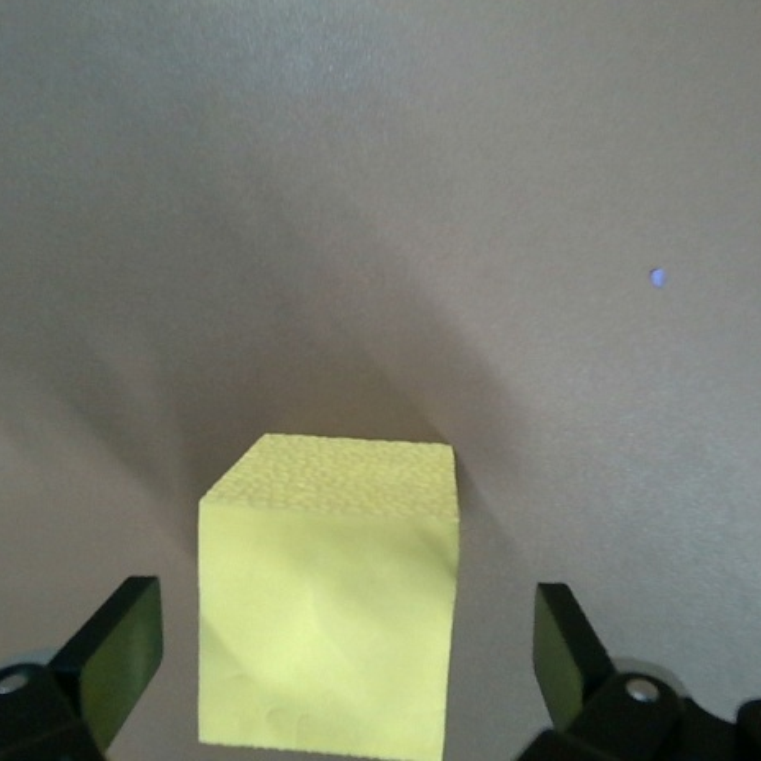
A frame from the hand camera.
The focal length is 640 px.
[request] To center the yellow block at pixel 330,606 on the gripper's axis, what sideways and vertical motion is required, in meters?
[reply] Move 0.003 meters left and 0.011 meters up.
